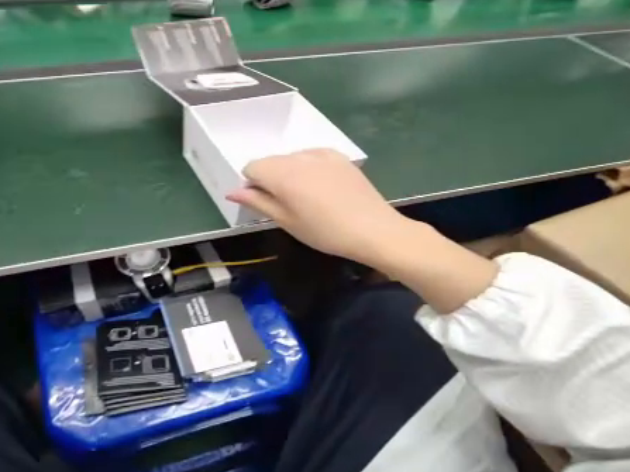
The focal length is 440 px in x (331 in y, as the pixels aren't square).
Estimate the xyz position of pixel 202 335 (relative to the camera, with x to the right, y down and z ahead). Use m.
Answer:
(-0.119, 0.137, 0.463)

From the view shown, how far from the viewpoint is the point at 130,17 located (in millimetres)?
1065

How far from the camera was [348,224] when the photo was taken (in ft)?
1.022

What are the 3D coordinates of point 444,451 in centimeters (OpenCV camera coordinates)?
(9.4, 22.2, 40.9)

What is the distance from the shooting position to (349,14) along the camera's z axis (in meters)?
1.228

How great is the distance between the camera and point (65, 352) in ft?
1.537

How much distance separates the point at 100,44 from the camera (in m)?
0.884

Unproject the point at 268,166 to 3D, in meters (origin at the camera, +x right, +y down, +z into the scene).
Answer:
(-0.036, -0.069, 0.328)

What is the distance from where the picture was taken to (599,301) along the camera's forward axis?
0.295 m

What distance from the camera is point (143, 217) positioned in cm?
37.6

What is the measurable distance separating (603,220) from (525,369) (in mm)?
245

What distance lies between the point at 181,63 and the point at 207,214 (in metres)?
0.248

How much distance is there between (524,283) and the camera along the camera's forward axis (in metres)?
0.300

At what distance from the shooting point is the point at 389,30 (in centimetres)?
119.1
